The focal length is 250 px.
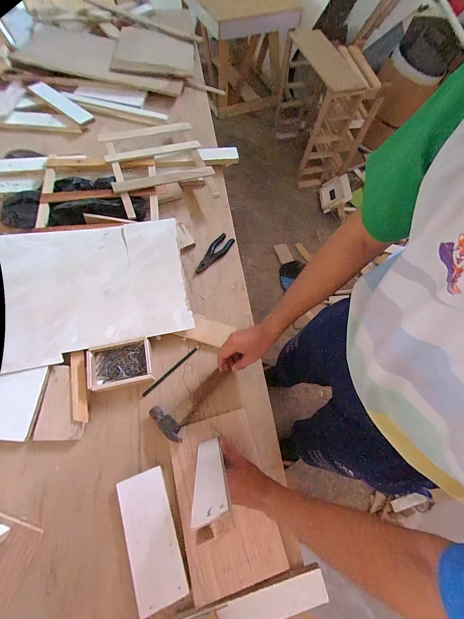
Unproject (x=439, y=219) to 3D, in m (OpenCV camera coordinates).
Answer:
(0.187, -0.081, 0.226)

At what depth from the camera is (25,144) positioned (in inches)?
33.92

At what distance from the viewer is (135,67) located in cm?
97.3

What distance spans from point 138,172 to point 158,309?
483mm

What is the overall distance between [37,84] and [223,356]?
122.3 cm

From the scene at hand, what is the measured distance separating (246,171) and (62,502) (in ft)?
3.344

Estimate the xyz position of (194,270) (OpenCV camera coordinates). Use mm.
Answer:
(-105, -108, 699)

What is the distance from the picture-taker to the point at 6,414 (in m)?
0.499

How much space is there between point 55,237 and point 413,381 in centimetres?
76.2

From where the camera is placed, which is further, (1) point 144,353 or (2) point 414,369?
(1) point 144,353

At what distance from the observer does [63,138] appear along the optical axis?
2.821ft

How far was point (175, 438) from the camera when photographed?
0.513 meters

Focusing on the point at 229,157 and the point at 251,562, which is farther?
the point at 229,157

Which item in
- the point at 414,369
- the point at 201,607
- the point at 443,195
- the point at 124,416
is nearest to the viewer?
the point at 443,195

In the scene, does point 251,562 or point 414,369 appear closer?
point 414,369

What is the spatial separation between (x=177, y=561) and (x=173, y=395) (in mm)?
286

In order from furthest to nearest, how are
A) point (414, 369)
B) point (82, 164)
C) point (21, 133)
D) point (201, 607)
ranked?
point (21, 133) > point (82, 164) > point (201, 607) > point (414, 369)

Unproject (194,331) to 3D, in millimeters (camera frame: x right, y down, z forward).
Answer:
(-91, 54, 615)

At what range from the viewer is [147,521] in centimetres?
47.1

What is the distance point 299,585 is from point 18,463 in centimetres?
58.0

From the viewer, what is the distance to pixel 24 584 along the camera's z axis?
17.09 inches

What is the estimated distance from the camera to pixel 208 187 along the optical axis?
29.82 inches

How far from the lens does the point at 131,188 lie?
0.699 m
